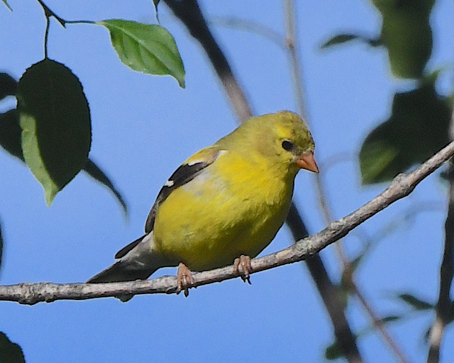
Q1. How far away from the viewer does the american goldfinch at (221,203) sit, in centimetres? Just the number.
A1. 34.7

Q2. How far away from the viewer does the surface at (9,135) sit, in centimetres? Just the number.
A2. 27.3

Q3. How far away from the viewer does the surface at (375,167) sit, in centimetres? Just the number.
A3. 30.3

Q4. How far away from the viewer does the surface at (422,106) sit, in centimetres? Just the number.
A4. 29.9

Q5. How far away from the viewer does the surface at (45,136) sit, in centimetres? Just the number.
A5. 24.8

